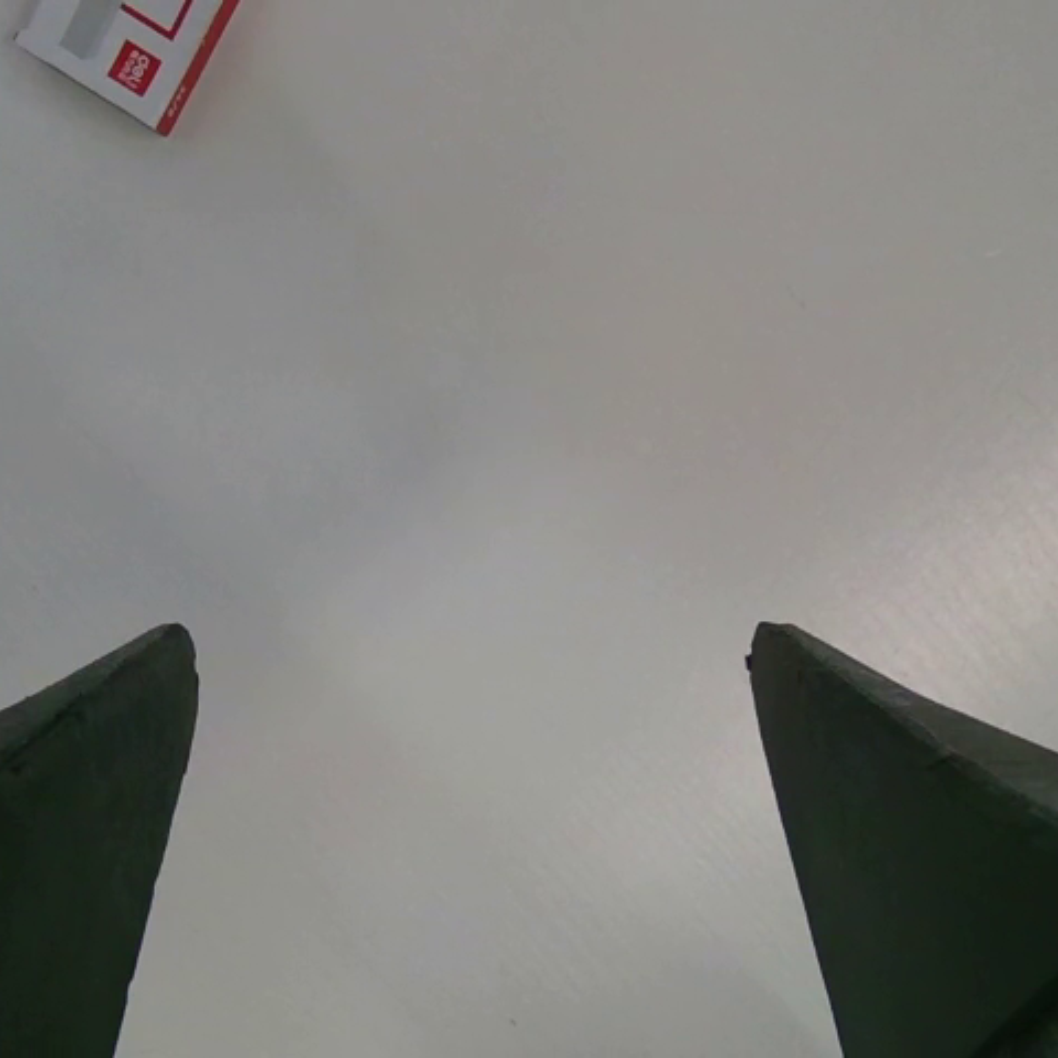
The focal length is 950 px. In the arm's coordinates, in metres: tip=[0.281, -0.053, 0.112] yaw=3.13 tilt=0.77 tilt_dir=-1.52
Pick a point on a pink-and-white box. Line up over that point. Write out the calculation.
Pink-and-white box: at (131, 45)
Where the gripper would land: (504, 558)
Error right in the image ≈ -0.088 m
Error up in the image ≈ 0.128 m
Image right, in the arm's axes = (cos(yaw), sin(yaw)) = (cos(3.13), sin(3.13)) = (-1.000, 0.012)
Image up, in the arm's axes = (-sin(yaw), cos(yaw)) = (-0.012, -1.000)
Move = error right × image right + error up × image up = -0.088 × (-1.000, 0.012) + 0.128 × (-0.012, -1.000) = (0.086, -0.129) m
Goal = tip + move = (0.281, -0.053) + (0.086, -0.129) = (0.367, -0.182) m
Length of the move = √(0.086² + (-0.129)²) = 0.155 m
Lined up already (within 0.02 m)? 0.155 ≥ 0.02, so no
